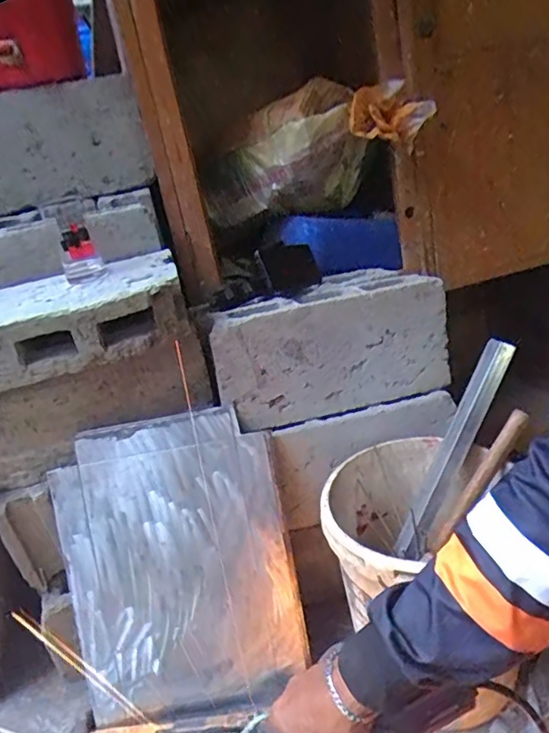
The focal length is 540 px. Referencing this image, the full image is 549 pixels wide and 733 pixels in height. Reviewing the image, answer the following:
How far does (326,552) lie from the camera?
0.968 metres

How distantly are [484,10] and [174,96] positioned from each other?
0.601m

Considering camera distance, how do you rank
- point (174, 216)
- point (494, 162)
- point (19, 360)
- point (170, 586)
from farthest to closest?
1. point (494, 162)
2. point (174, 216)
3. point (170, 586)
4. point (19, 360)

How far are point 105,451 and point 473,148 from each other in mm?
907

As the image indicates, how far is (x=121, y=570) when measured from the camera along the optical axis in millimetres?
867

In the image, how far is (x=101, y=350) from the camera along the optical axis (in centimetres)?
77.2

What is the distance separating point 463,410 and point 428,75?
64.0 centimetres

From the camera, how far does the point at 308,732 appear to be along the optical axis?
0.417m

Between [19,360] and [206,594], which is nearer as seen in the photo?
[19,360]

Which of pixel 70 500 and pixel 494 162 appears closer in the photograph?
pixel 70 500

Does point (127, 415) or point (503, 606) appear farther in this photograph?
point (127, 415)

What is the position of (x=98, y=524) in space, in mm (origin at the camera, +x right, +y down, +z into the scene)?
(-284, 255, 869)

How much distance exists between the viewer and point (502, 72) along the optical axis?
105.4 centimetres

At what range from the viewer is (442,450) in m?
0.837

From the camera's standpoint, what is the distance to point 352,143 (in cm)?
104.1

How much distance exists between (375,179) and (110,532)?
33.39 inches

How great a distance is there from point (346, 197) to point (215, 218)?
268mm

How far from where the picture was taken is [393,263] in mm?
1210

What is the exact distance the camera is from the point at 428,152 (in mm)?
1047

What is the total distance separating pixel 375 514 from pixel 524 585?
1.918 feet

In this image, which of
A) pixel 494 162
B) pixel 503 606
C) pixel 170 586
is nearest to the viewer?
pixel 503 606

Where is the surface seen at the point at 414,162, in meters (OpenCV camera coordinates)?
(0.270, -0.394, 1.038)

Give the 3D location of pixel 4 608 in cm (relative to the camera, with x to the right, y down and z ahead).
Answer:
(-45.9, 41.0, 91.5)
